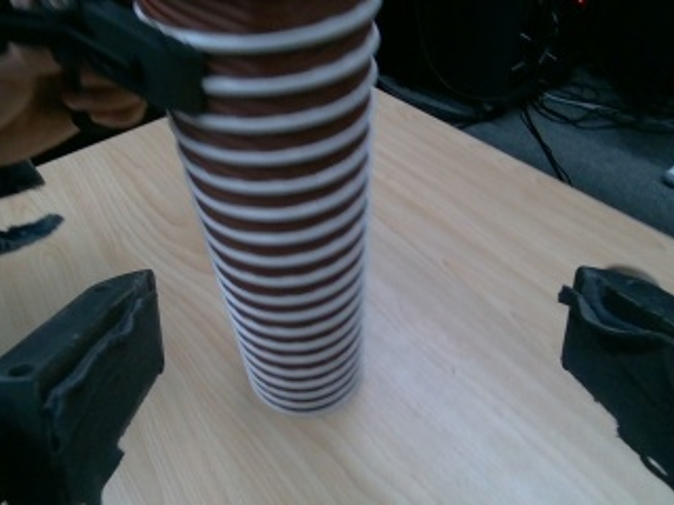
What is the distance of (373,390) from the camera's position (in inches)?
13.22

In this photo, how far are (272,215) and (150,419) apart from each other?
0.705 ft

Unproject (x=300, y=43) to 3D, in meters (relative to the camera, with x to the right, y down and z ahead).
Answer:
(-0.012, -0.066, 0.144)

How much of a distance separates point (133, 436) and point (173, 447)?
31 millimetres

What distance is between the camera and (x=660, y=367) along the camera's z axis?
0.070m

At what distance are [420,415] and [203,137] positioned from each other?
0.802ft

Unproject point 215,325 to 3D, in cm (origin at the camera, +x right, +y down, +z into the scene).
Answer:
(-10.2, 6.1, 38.0)

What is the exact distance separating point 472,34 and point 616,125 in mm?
683

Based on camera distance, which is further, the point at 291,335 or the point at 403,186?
the point at 403,186

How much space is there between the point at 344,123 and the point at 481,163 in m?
0.387

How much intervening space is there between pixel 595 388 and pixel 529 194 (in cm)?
43.7

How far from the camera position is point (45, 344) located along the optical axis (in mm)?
63

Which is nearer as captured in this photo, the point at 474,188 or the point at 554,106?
the point at 474,188

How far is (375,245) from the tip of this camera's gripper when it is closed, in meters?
0.327

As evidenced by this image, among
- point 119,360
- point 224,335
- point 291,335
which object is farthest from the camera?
point 224,335

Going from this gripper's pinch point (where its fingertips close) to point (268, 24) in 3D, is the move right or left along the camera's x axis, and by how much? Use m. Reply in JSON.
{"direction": "left", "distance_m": 0.026}

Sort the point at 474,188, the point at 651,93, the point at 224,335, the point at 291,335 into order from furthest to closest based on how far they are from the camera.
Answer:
the point at 651,93 → the point at 474,188 → the point at 224,335 → the point at 291,335

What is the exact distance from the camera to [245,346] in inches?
11.19

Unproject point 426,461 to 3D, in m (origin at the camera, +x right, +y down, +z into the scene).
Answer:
(0.058, 0.137, 0.301)

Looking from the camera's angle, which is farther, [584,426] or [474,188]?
[474,188]

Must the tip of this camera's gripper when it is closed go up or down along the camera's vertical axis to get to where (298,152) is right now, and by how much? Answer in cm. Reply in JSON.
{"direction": "up", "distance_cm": 4.4}

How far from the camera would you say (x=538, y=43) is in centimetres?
174.2

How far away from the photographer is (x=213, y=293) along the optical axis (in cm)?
40.5

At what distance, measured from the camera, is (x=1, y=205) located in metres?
0.500

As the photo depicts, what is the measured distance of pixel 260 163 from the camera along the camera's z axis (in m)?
0.173

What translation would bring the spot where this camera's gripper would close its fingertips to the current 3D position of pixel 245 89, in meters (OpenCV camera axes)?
(-0.036, -0.061, 0.039)

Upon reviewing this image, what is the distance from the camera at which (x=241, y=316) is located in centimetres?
25.8
